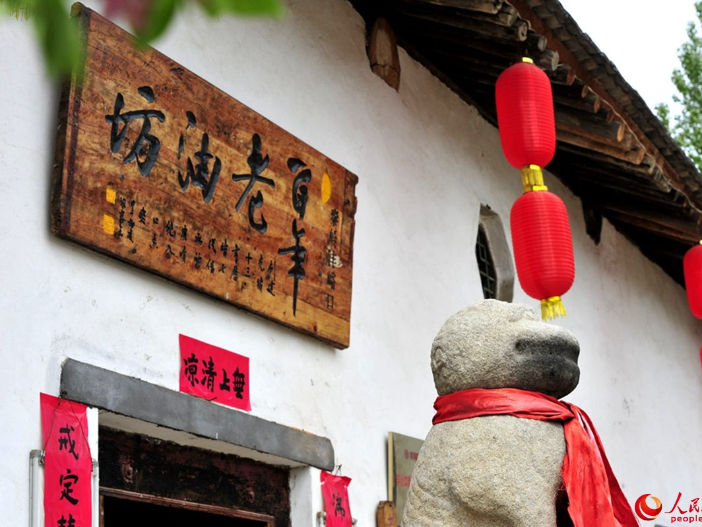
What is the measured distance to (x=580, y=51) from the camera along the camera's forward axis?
276 inches

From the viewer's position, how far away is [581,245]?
899cm

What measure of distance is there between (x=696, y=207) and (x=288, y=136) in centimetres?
464

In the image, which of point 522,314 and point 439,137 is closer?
point 522,314

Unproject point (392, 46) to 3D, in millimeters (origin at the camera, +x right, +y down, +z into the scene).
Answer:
(255, -1318, 6771)

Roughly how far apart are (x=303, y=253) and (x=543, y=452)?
76.8 inches

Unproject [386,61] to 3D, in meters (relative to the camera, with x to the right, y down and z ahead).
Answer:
(0.21, -1.21, 6.68)

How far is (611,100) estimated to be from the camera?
7.68 m

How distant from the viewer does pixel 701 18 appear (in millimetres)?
14167

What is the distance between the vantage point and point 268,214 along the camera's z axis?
5.22m

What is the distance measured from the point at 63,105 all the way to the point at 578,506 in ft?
7.92

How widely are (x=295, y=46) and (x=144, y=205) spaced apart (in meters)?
1.73

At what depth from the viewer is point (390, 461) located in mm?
5807

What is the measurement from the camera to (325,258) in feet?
18.3

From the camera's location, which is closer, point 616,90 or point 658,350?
point 616,90

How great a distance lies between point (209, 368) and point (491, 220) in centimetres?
344

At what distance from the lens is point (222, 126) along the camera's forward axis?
505 centimetres

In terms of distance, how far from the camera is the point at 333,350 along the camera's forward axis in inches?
221

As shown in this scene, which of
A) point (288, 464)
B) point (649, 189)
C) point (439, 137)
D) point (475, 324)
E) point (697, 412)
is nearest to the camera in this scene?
point (475, 324)

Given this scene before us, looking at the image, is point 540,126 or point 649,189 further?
point 649,189

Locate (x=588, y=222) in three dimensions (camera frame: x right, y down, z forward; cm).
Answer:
(198, -34, 927)

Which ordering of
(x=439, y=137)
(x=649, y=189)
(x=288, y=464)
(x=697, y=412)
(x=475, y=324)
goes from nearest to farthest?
(x=475, y=324)
(x=288, y=464)
(x=439, y=137)
(x=649, y=189)
(x=697, y=412)

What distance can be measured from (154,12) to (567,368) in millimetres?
3001
